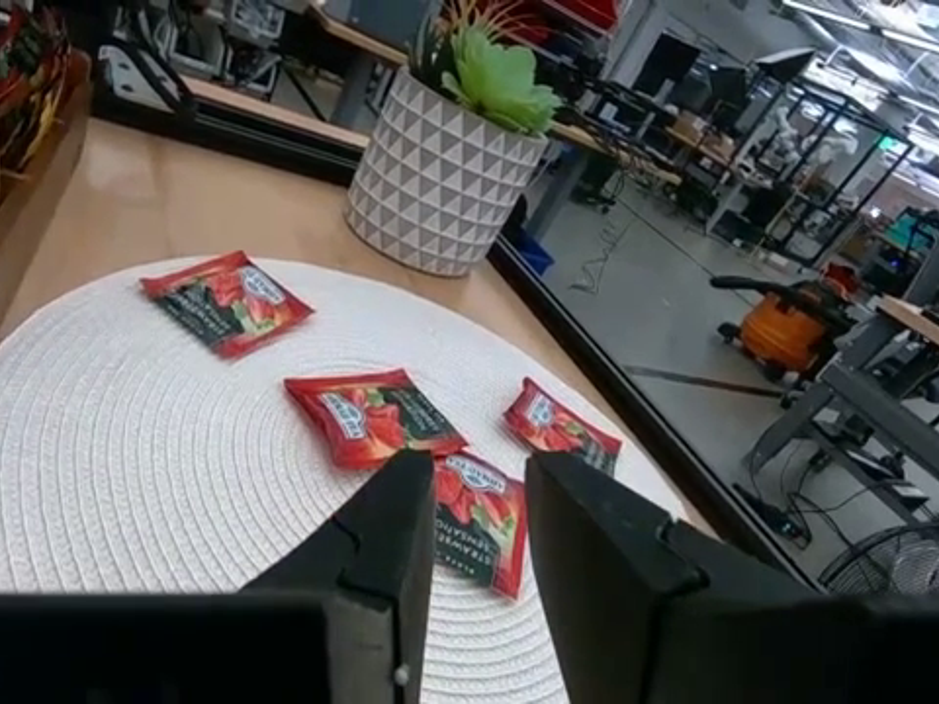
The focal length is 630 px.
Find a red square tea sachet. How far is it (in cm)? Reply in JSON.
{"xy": [542, 421], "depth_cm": 38.2}
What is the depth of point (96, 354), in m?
0.272
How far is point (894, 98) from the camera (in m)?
4.391
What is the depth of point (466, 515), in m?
0.284
